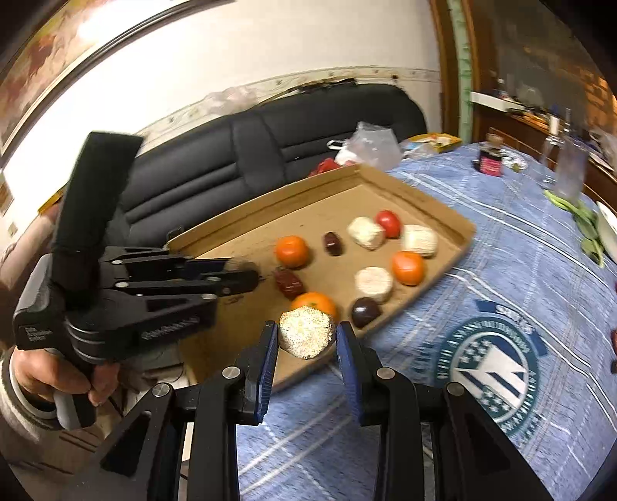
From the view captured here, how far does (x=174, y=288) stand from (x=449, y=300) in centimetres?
22.6

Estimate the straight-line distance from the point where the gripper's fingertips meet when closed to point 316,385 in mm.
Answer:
68

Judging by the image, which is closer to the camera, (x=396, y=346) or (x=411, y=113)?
(x=396, y=346)

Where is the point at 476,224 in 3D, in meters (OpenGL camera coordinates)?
(0.236, 0.056, -0.260)

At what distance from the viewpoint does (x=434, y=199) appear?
0.801ft

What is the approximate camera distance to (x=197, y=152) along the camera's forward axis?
2.830ft

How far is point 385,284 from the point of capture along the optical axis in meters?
0.19

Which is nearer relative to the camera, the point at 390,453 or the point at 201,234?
the point at 390,453

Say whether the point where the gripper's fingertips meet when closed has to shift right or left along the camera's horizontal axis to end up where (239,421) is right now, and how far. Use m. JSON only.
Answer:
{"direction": "left", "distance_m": 0.022}

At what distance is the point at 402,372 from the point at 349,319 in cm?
6.2

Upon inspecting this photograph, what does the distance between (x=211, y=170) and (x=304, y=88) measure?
0.64 m

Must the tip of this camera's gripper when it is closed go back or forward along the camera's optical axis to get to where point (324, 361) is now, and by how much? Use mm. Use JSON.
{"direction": "forward", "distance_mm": 31}

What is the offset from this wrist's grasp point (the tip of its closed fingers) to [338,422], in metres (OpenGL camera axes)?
(0.023, -0.077, -0.014)

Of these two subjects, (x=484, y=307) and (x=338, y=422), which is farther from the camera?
(x=484, y=307)

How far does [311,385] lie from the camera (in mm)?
167

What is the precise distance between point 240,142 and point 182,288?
0.96m

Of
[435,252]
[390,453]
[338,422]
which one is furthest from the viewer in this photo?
[435,252]

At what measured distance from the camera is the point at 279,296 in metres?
0.22

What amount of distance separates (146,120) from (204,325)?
1308 millimetres

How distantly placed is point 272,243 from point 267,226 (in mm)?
38

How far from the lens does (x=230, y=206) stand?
95.8 cm

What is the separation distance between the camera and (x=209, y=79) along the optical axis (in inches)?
32.69

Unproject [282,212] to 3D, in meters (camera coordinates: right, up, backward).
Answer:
(-0.030, 0.071, -0.310)

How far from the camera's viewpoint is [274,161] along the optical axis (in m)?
0.95

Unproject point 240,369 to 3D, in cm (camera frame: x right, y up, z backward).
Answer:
(-2.4, -3.8, -7.8)

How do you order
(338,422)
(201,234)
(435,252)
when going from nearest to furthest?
(338,422), (435,252), (201,234)

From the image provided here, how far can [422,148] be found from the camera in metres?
0.85
